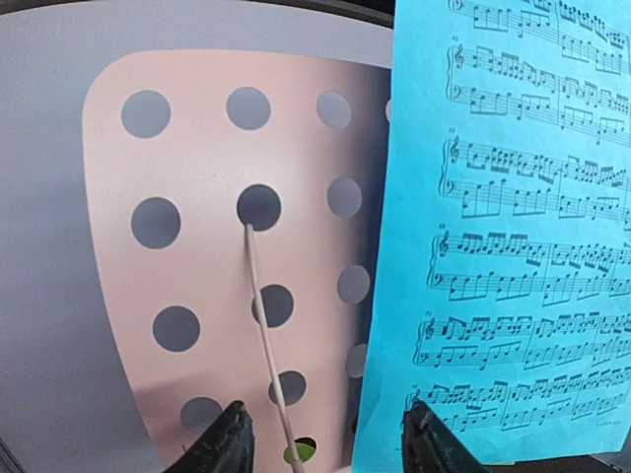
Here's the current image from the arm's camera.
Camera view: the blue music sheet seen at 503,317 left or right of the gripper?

right

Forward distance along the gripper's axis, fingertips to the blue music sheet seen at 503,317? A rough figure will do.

5 cm

